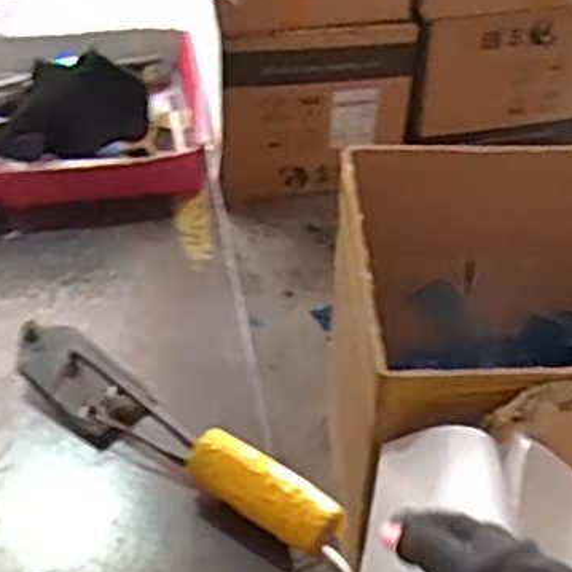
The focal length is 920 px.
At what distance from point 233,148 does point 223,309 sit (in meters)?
1.263

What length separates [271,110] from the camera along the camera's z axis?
6.301 ft

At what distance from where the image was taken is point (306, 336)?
1.703 metres

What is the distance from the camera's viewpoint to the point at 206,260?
2.537 feet

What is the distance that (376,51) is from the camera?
6.108ft

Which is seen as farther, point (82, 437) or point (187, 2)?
point (187, 2)

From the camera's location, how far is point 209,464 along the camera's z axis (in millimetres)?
587

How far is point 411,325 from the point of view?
143.0 centimetres

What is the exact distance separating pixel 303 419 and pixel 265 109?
2.274ft

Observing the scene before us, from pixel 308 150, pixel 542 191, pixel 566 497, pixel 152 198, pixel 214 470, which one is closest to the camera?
pixel 214 470

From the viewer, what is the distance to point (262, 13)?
1800mm

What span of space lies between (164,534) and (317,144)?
141.1cm

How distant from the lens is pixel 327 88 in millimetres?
1892

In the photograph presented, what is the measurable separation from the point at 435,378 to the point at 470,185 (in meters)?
0.419

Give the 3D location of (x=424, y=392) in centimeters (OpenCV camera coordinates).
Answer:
(14.6, 11.2, 97.3)

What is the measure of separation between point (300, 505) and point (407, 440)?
445 mm

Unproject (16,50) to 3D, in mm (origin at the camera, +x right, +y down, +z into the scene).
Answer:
(-281, -246, 961)

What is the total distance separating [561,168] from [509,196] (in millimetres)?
84

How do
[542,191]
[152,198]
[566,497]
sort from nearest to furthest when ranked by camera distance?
[152,198]
[566,497]
[542,191]

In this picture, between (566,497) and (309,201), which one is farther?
(309,201)

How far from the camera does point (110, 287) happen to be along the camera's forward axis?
743 millimetres

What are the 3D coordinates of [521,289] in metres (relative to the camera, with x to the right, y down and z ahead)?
(0.366, 0.005, 1.414)

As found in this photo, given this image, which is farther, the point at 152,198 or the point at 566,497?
the point at 566,497
